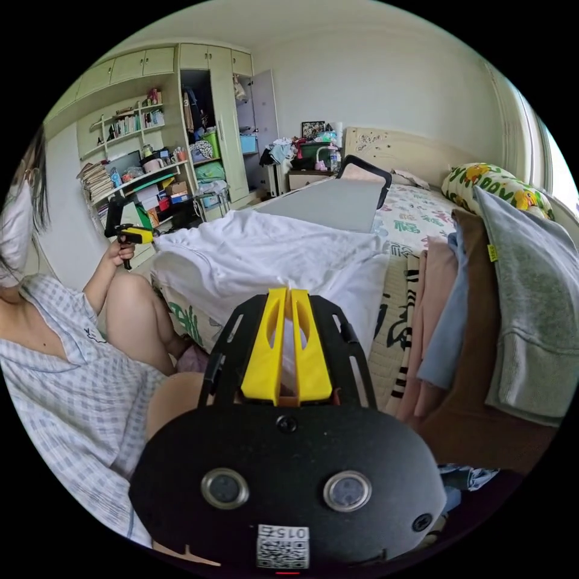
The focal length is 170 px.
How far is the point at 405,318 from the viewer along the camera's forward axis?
28.0cm

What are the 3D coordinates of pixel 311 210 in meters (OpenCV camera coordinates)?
(0.113, -0.384, 0.745)

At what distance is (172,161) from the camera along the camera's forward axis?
1751 mm

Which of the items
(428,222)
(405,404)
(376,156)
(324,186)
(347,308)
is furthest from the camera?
(376,156)

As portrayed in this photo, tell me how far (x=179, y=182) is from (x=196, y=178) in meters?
0.31

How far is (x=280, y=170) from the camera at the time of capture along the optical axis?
92.02 inches

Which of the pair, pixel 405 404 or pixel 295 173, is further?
pixel 295 173

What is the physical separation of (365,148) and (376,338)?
3008 millimetres

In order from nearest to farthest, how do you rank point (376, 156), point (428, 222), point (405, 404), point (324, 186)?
point (405, 404) → point (428, 222) → point (324, 186) → point (376, 156)

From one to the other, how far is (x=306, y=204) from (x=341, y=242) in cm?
50.8

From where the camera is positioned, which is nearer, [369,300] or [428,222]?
[369,300]

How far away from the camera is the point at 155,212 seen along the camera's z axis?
2050 mm

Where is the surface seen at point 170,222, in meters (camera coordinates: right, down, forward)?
(-2.166, -1.271, 2.554)

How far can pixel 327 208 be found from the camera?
2.455ft

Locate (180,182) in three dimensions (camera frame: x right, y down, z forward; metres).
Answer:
(-1.765, -1.784, 2.101)

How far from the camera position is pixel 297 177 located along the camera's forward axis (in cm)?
223.1

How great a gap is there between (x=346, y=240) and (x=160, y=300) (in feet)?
2.25

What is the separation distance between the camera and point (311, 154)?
2083mm

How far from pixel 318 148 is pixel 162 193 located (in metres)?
2.57

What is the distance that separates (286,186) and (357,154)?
128.7 centimetres

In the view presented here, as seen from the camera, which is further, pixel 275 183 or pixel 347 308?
pixel 275 183

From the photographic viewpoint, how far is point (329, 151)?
193.7 centimetres

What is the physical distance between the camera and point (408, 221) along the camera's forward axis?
650 millimetres
